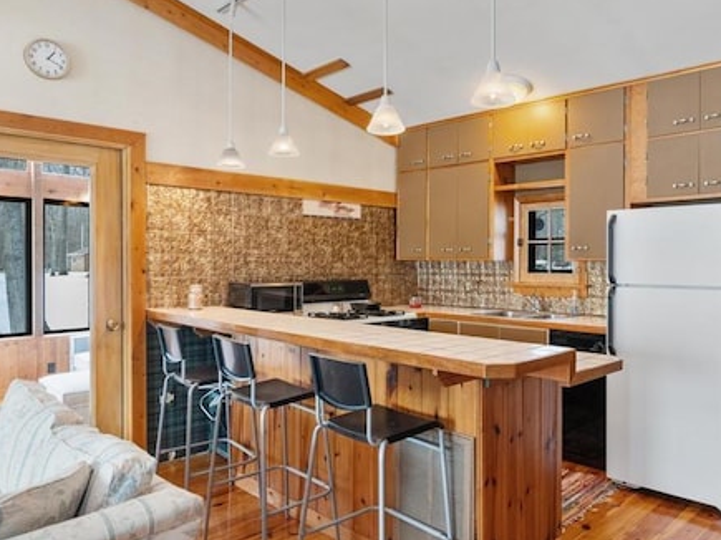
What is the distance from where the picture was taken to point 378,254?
17.3 feet

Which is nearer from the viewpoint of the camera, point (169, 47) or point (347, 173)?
point (169, 47)

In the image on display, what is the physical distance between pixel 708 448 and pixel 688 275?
3.06 ft

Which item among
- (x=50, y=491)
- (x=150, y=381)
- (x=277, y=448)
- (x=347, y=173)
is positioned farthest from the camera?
(x=347, y=173)

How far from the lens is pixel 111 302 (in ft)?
12.6

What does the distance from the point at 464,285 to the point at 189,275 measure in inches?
95.9

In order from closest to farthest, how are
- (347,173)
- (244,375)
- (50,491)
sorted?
(50,491) → (244,375) → (347,173)

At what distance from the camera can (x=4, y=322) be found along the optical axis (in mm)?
3463

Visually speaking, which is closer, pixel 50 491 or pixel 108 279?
pixel 50 491

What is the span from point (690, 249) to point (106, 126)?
3.53 metres

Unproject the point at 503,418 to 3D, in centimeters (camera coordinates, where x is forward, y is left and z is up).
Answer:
(227, -57, -59)

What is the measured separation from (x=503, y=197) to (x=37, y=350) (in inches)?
137

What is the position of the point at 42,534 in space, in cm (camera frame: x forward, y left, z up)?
(147, 76, -64)

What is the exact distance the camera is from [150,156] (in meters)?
3.91

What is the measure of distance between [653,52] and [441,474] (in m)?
2.79

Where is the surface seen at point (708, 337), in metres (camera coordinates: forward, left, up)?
(2.97, -1.88, -0.36)

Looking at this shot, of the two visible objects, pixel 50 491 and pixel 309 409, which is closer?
pixel 50 491

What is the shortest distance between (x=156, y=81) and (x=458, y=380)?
9.82ft

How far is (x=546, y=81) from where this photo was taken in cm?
398

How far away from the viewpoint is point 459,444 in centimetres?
228

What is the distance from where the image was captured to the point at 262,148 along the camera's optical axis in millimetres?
4411

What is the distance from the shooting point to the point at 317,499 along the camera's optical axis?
110 inches

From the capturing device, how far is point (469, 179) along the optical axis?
15.7 feet
